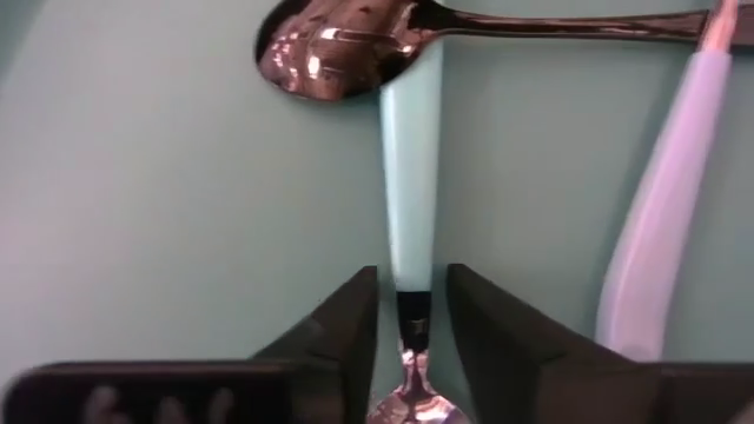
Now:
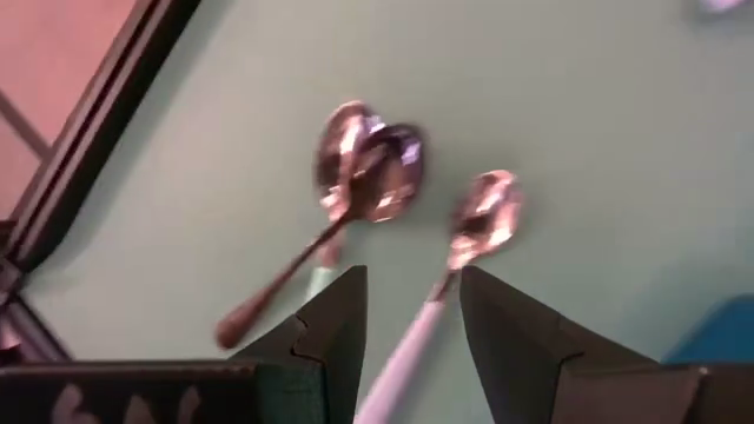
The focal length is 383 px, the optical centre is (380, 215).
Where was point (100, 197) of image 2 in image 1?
out of view
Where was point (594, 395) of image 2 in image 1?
on the gripper
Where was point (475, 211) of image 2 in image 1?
out of view
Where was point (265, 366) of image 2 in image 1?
on the gripper
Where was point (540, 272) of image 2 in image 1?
out of view
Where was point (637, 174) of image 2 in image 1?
out of view
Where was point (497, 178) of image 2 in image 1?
out of view
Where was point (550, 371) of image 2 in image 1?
on the gripper
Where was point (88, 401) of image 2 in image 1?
on the gripper
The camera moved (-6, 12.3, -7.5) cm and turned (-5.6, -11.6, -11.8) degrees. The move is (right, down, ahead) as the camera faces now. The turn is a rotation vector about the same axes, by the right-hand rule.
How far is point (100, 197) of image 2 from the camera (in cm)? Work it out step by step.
Match in image 1: out of view, so can't triangulate
Depth ≈ 25.8 cm
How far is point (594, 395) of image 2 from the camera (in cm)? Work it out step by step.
Match in image 1: it moves with the camera, so can't triangulate
Depth ≈ 5.0 cm
